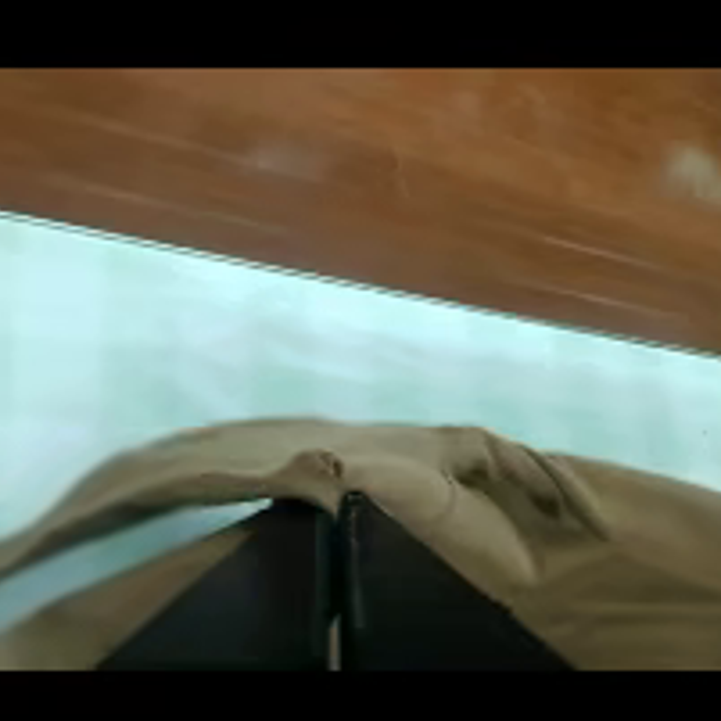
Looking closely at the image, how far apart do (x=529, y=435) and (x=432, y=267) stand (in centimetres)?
12.2

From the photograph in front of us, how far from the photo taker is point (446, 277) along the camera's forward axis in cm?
55.0

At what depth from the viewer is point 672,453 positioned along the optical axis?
0.609 m

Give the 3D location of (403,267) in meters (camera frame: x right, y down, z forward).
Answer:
(0.026, -0.057, 0.533)

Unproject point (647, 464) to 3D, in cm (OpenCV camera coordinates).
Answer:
(19.6, 7.1, 59.0)

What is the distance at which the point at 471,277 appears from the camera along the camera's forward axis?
56.2 cm

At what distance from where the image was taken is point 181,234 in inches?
17.96

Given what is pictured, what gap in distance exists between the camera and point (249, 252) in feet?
1.558

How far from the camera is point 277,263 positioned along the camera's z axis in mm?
482

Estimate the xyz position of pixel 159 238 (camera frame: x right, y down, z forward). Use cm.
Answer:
(-10.4, -6.3, 44.8)

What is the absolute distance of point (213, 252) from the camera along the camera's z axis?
0.462 meters

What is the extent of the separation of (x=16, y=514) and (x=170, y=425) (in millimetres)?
82

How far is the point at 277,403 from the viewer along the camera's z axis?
447 millimetres

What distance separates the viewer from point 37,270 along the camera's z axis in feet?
1.320
